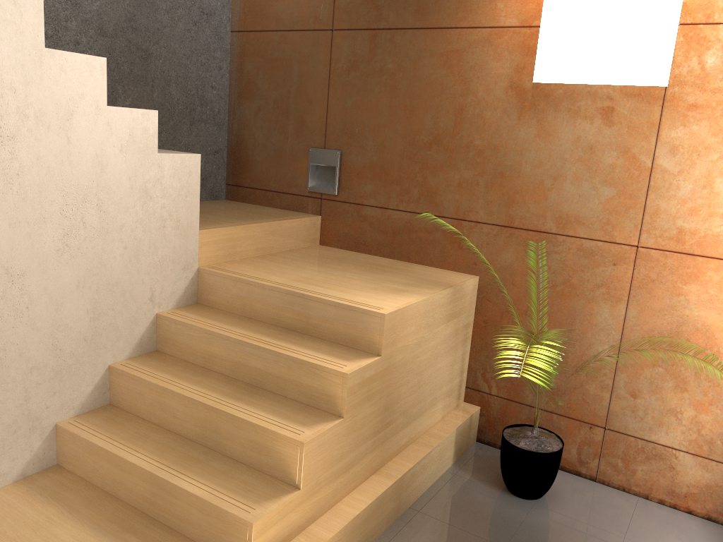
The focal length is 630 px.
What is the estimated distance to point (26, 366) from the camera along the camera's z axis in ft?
7.77

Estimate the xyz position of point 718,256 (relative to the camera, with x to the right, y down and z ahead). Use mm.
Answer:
(1556, -63, 2730)

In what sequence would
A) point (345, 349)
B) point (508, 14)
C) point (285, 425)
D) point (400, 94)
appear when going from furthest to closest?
point (400, 94) > point (508, 14) > point (345, 349) > point (285, 425)

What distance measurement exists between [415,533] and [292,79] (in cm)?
263

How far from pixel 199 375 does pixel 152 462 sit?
0.45 m

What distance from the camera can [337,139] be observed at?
3687mm

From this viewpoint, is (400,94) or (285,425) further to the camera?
(400,94)

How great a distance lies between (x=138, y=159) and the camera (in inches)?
103

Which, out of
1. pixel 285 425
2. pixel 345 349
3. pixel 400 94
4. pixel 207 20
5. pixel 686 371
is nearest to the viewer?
pixel 285 425

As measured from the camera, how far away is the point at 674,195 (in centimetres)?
279

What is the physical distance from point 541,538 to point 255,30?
3.23 meters

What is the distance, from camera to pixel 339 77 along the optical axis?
3.62 m

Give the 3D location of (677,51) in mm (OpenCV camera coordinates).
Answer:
(1363, -949, 2700)

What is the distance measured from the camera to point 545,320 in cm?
296

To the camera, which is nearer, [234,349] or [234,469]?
[234,469]

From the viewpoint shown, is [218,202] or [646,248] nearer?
[646,248]

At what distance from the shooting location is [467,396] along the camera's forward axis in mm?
3476

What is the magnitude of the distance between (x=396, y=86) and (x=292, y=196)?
0.96 metres

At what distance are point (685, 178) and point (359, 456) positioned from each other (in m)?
1.85

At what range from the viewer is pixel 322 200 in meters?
3.80

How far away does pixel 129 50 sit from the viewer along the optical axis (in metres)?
3.40

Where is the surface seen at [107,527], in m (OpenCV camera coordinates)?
(-0.89, 0.90, 2.19)

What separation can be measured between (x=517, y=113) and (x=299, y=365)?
65.7 inches
